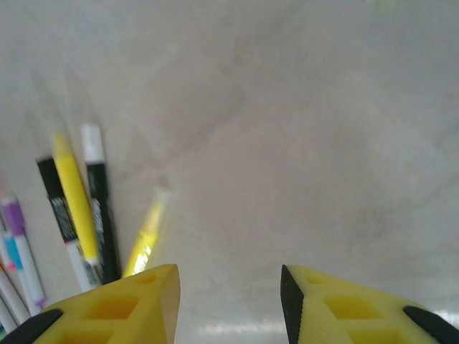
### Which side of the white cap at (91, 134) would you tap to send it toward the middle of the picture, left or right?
left

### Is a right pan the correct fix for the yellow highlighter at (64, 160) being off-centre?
no

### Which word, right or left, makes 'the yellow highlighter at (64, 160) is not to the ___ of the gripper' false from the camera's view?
left

